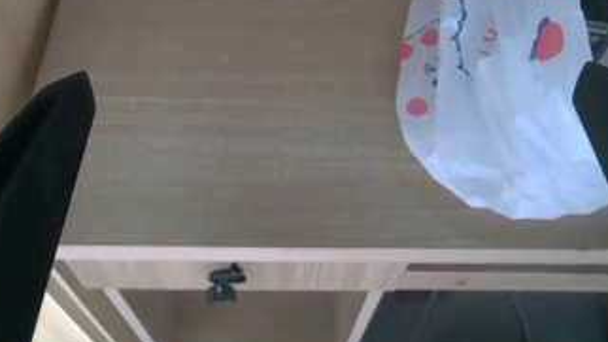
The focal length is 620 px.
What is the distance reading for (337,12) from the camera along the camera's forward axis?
0.58 meters

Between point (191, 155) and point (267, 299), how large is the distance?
60.0 centimetres

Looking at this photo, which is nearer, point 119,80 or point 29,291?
point 29,291

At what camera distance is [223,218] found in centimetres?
46.9

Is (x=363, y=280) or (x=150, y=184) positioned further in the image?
(x=363, y=280)

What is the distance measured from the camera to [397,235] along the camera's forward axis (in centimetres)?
47.0

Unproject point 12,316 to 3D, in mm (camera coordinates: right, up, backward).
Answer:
(-43, -21, -92)

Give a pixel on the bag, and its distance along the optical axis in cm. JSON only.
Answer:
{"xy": [499, 29], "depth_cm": 43.8}

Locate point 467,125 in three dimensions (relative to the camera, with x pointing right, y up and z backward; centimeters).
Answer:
(11.6, 3.3, -46.0)

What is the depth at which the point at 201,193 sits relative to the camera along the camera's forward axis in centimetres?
47.7

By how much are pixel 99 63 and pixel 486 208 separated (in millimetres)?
338

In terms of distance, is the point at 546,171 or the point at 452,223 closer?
the point at 546,171

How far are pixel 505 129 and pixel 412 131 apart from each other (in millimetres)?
68

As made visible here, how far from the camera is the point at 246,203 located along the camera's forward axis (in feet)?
1.56

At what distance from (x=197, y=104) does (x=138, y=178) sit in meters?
0.08

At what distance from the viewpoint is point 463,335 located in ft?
3.79

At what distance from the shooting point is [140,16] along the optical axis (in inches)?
22.01

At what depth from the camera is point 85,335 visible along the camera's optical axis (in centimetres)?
82.8
